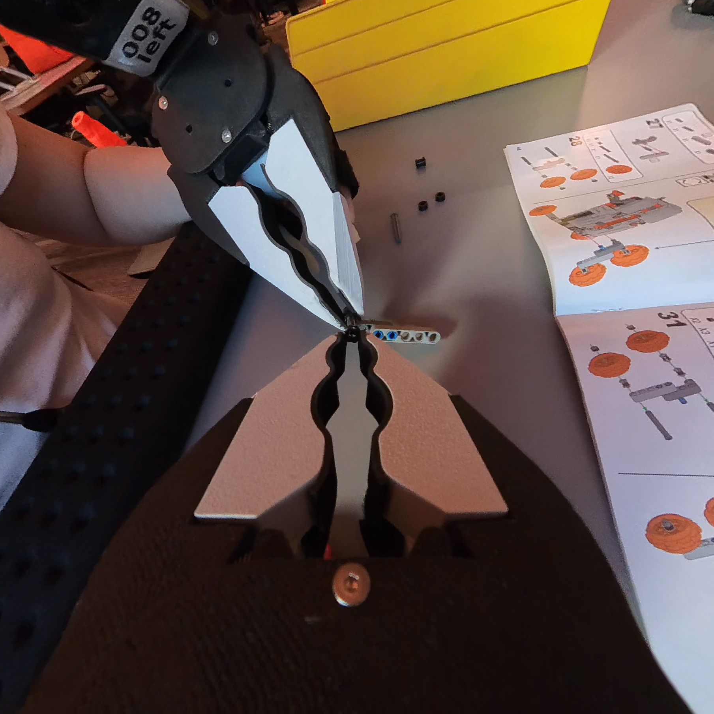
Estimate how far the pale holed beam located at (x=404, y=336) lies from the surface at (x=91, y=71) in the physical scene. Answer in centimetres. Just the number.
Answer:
283.0
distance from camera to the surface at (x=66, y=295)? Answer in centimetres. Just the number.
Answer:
29.3
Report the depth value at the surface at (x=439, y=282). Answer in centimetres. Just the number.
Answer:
21.2
